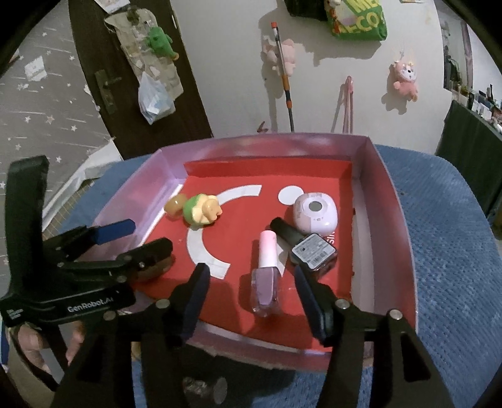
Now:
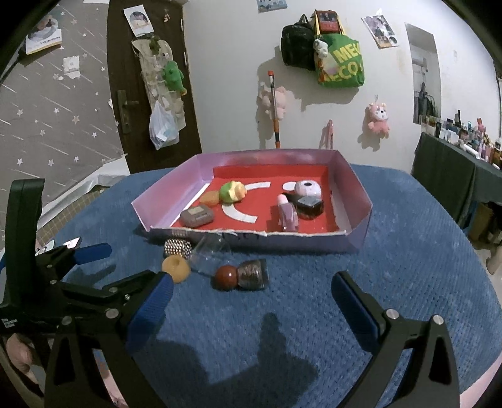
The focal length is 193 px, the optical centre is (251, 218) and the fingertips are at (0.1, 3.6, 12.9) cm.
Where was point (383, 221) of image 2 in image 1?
[425, 280]
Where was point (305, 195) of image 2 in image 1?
[308, 233]
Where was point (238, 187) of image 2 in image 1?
[206, 205]
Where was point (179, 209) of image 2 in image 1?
[146, 226]
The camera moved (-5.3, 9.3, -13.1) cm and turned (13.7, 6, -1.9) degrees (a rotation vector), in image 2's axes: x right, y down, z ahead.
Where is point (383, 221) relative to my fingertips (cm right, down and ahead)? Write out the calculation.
Same point in image 1: (425, 280)
Lens distortion: too large to triangulate
Depth: about 25.3 cm
Right of the camera: about 20.9 cm
Down from the camera: about 0.6 cm
Offset = (right, down, depth) - fingertips = (20.9, 0.6, 25.3) - (0.1, 3.6, 12.9) = (20.8, -3.0, 12.4) cm
Between the fingers? no
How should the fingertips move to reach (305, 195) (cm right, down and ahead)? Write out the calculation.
Same point in image 1: (308, 233)
Lens distortion: small
With the camera's turn undone = (308, 233) rotated by (-13.7, -6, 1.9) degrees = (287, 282)
Shift in y = 282 - 195 = 87 px
Pixels from centre = 282 - 218 = 64 px
Depth = (focal length * move down - pixels from centre * move ahead) / shift = (193 * 9.3 - 64 * (-13.1)) / 87 = (1794.9 - (-838.4)) / 87 = 2633.3 / 87 = 30.3 cm
Right of the camera: about 8.8 cm
Down from the camera: about -3.6 cm
Offset = (right, down, depth) - fingertips = (8.8, -3.6, 30.3) - (0.1, 3.6, 12.9) = (8.7, -7.2, 17.4) cm
Between the fingers? no
